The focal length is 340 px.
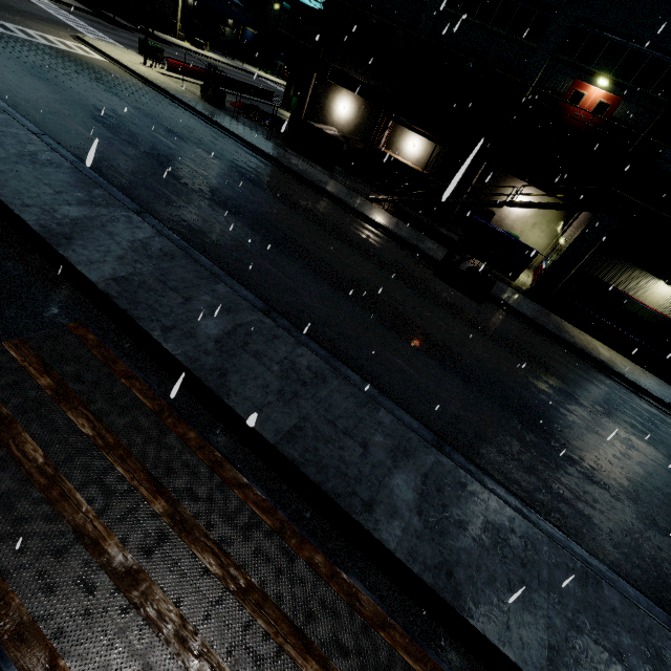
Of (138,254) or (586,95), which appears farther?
(586,95)

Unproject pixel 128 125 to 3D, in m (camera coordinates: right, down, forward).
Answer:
(-9.42, -9.56, 15.26)

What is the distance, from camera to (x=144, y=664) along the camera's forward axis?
254 cm

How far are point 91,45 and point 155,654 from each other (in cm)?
3546

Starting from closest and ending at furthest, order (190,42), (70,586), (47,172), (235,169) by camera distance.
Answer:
(70,586), (47,172), (235,169), (190,42)

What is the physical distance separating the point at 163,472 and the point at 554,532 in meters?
7.21

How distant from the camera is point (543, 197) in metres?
23.2

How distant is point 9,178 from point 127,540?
10.0 meters

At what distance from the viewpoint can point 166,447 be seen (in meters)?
3.81

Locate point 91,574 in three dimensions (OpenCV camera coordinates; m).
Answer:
(-2.04, 1.99, 2.80)

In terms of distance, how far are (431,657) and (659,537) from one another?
28.2 ft

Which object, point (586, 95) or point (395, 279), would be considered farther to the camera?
point (586, 95)

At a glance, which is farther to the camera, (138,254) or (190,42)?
(190,42)

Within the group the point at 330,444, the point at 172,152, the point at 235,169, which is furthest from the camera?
the point at 235,169

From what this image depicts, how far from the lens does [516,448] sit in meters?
8.54

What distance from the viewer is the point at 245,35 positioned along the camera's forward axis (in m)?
70.8

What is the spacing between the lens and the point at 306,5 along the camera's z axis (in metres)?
23.5

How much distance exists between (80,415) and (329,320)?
664 centimetres

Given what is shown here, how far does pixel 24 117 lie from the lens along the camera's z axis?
11.6 metres

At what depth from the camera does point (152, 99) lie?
20219 mm

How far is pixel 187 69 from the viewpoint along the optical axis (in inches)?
1114

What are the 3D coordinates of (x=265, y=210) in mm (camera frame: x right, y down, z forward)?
(-2905, -5219, 13977)

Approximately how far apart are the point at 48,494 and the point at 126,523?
738 millimetres
